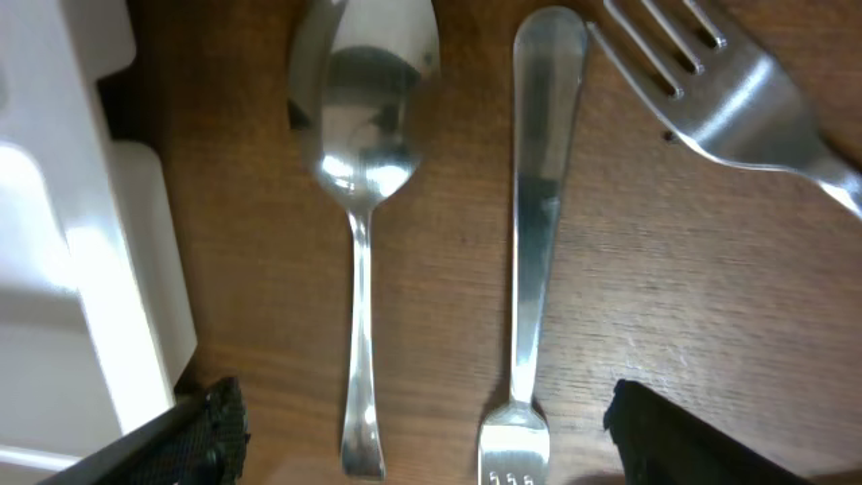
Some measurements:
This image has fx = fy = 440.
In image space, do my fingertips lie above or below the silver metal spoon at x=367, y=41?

below

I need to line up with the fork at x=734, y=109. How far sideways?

right by 8 centimetres

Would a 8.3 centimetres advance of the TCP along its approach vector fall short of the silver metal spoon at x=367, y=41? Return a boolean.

false

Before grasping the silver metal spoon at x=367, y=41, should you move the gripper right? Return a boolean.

false

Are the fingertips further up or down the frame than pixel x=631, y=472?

up

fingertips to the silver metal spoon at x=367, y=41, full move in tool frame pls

left by 2 centimetres / up by 7 centimetres / forward by 6 centimetres

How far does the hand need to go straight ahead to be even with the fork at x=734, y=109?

5 centimetres

